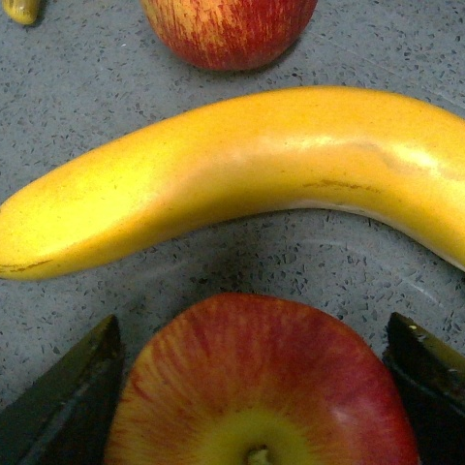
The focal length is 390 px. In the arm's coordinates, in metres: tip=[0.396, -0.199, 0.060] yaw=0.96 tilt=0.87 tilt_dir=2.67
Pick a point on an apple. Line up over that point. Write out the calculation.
Apple: at (261, 387)
Spot straight below the gripper: (251, 308)
Gap right in the picture ≈ 0.003 m
Gap up in the picture ≈ -0.019 m
Picture right, in the arm's axes = (cos(yaw), sin(yaw)) = (cos(0.96), sin(0.96)) = (0.574, 0.819)
Picture up, in the arm's axes = (-sin(yaw), cos(yaw)) = (-0.819, 0.574)
Move = gap right × picture right + gap up × picture up = 0.003 × (0.574, 0.819) + (-0.019) × (-0.819, 0.574) = (0.017, -0.008) m
Target = tip + move = (0.396, -0.199) + (0.017, -0.008) = (0.413, -0.207) m
Distance to move = √(0.017² + (-0.008)²) = 0.019 m
Lined up to begin with (within 0.02 m)? 0.019 < 0.02, so yes
